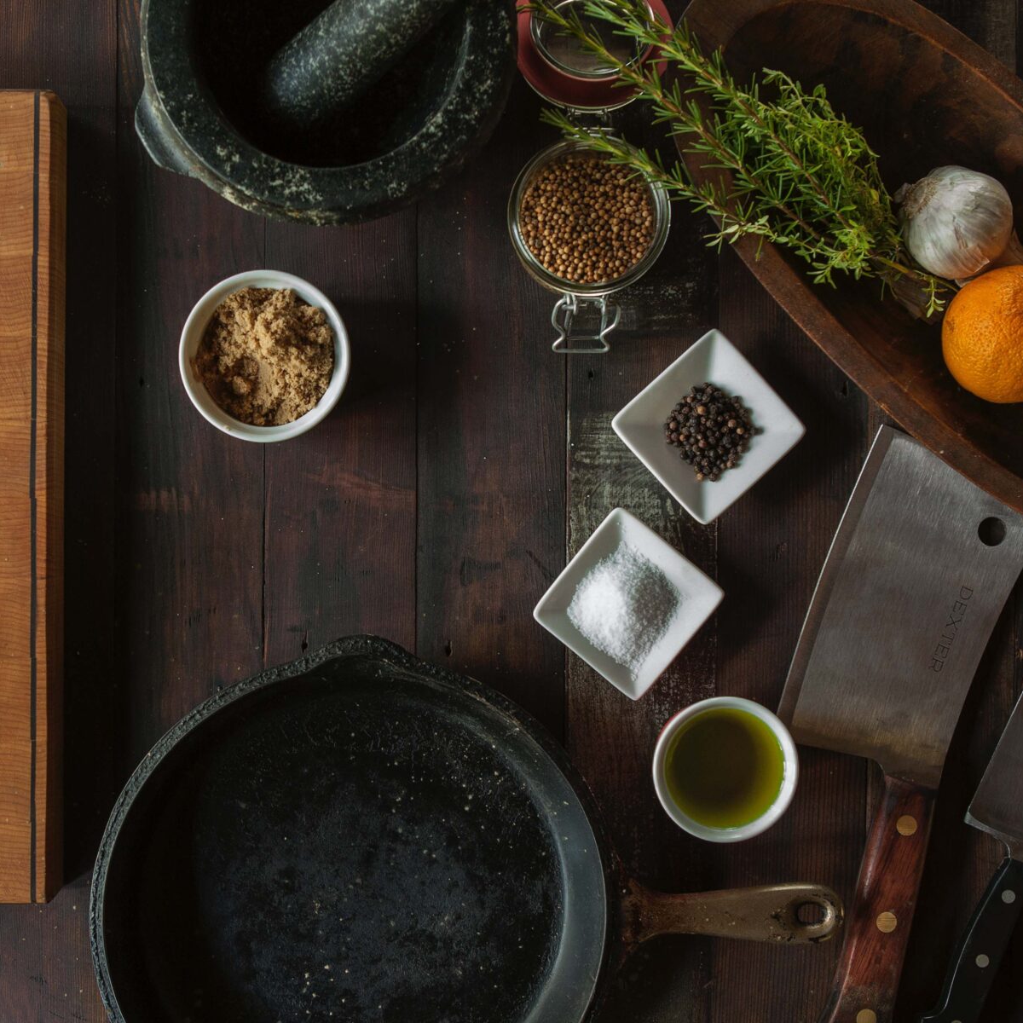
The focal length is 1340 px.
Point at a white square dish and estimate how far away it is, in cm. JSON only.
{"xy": [677, 387], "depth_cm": 67.2}
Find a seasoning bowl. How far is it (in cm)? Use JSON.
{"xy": [666, 565], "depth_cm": 67.0}
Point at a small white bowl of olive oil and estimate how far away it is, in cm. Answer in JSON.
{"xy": [725, 768], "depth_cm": 67.5}
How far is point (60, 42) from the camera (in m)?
0.696
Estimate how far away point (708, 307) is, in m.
0.693
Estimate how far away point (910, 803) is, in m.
0.673
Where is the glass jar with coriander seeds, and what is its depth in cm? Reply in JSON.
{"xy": [585, 236], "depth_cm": 66.1}
